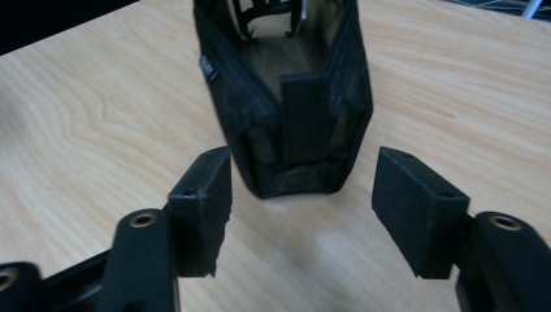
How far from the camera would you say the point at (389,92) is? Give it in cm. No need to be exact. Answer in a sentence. Seen from the camera, the point at (389,92) lies at a depth of 23 centimetres.
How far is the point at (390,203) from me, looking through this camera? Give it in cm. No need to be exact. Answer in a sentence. In camera coordinates, the point at (390,203) has a depth of 9 centimetres.
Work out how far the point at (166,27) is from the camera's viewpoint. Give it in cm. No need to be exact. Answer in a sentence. In camera coordinates, the point at (166,27) has a depth of 33 centimetres.
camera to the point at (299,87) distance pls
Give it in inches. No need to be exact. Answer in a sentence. Measured from the camera, the point at (299,87) is 4 inches away.
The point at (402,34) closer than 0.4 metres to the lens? yes
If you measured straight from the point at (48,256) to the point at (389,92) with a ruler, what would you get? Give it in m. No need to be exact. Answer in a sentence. From the point at (48,256) to the point at (389,92) it is 0.25 metres.
